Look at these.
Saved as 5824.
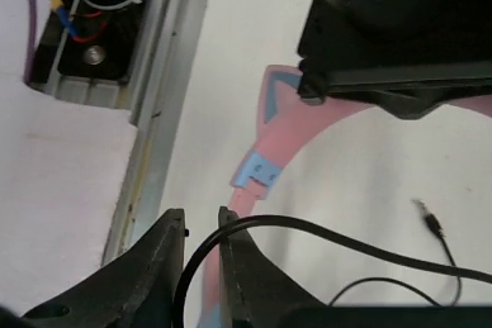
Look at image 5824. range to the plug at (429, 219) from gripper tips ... 292 millimetres
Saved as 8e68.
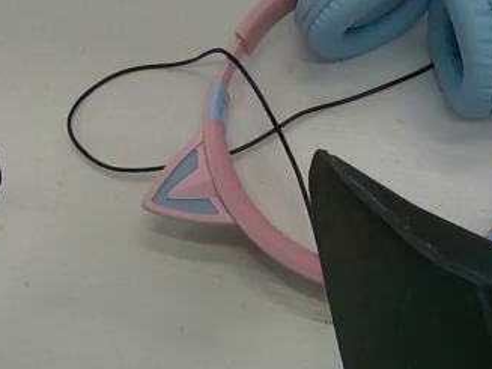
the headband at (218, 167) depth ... 316 millimetres
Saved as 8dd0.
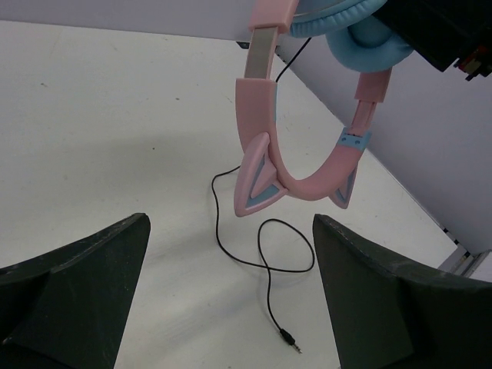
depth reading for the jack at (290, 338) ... 346 millimetres
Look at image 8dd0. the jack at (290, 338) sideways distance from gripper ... 63 millimetres right
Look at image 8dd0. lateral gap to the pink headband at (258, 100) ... 15 millimetres right
